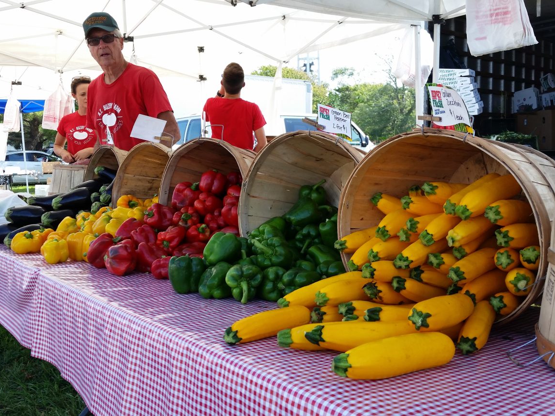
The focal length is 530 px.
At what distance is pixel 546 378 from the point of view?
1121mm

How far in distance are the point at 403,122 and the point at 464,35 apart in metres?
29.3

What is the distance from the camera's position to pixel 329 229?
83.3 inches

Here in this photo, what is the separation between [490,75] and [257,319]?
6.96 meters

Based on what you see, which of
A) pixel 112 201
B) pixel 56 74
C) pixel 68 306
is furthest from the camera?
pixel 56 74

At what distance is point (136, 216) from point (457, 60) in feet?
17.6

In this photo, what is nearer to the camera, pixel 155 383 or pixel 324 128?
pixel 155 383

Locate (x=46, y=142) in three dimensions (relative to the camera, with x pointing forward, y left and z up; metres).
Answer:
(39.91, 17.15, 4.90)

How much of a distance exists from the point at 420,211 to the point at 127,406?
43.0 inches

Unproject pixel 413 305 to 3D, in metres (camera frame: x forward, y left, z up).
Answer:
(1.49, -0.38, -0.27)

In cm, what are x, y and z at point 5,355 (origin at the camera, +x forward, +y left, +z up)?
(366, 185, -100)

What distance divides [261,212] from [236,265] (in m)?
0.57

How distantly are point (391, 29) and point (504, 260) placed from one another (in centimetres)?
681

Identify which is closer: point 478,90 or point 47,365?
point 47,365

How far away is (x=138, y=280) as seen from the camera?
7.19 feet

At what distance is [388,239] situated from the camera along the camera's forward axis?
1.66 meters

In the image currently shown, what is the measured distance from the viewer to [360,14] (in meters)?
6.31

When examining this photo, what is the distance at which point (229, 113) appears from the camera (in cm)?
509

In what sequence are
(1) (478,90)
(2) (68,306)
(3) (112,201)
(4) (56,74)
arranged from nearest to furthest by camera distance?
1. (2) (68,306)
2. (3) (112,201)
3. (1) (478,90)
4. (4) (56,74)

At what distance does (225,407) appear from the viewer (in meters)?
1.25

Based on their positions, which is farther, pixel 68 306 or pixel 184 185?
pixel 184 185

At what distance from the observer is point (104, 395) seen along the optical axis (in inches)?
69.3

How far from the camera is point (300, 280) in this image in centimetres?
177
